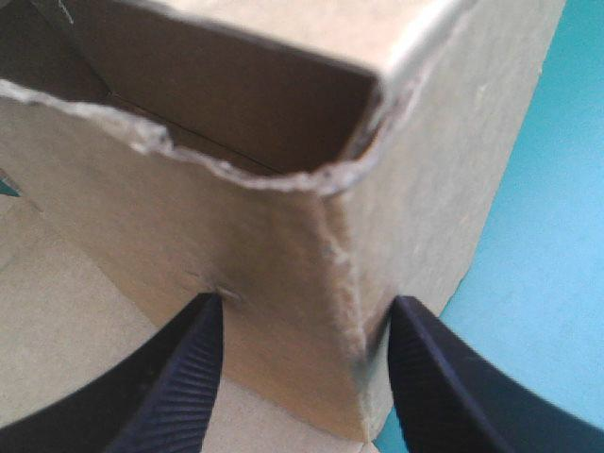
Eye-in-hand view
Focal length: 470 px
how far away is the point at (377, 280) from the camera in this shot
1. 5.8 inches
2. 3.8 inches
2. 3.8 inches
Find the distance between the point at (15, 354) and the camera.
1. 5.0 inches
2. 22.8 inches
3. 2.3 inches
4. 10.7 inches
4. 10.7 inches
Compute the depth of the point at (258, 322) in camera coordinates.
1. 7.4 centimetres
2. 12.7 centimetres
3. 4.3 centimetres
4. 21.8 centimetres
2. 12.7 centimetres
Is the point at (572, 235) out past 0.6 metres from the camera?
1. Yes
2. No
2. No
